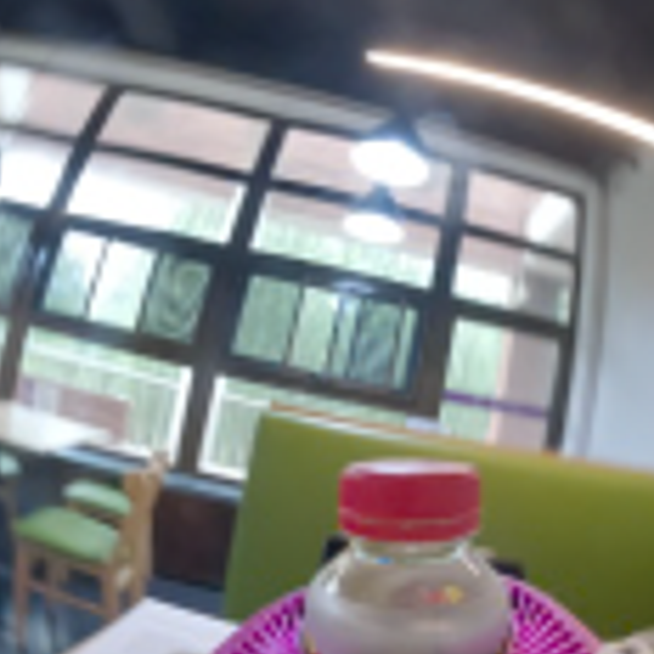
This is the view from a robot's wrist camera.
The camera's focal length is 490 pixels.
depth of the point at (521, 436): 109 inches
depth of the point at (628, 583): 40 inches
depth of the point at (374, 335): 114 inches
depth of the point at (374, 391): 111 inches
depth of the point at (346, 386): 111 inches
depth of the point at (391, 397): 111 inches
